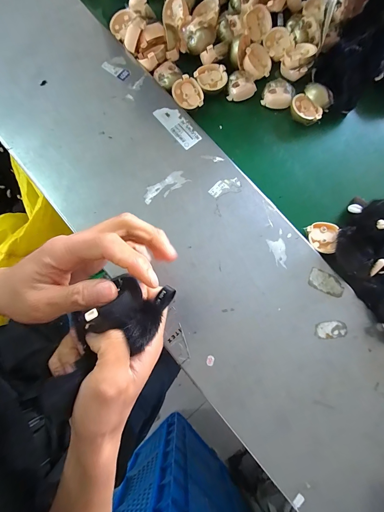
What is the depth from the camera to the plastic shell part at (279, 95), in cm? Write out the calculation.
Opposite edges: (262, 93), (294, 93)
Real size across the line of sight ≈ 5.3 cm
Apparent size = 294 - 262 = 32 px
Focal length ≈ 260 px
Depth = focal length × real size / apparent size = 260 × 5.3 / 32 = 43.1 cm
